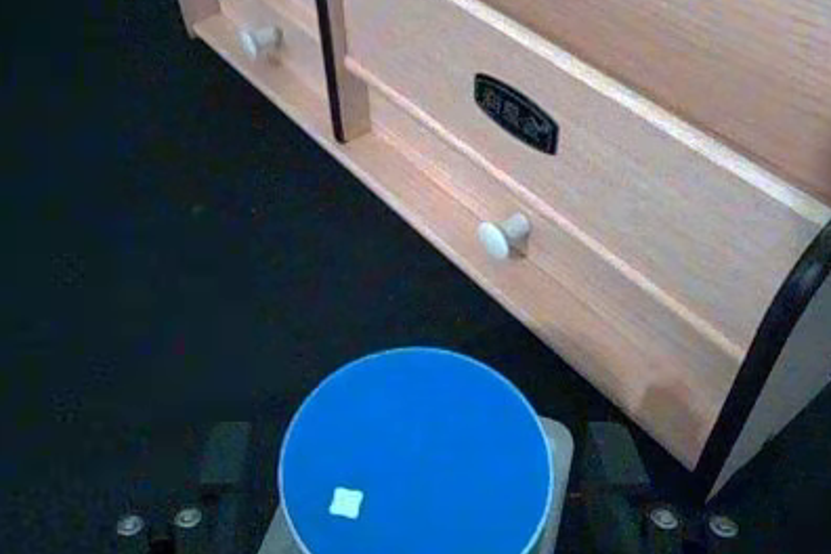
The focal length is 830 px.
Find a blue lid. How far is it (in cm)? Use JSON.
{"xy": [416, 475], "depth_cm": 15.5}
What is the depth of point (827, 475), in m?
0.210
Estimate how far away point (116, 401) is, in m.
0.243
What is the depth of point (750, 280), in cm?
17.3
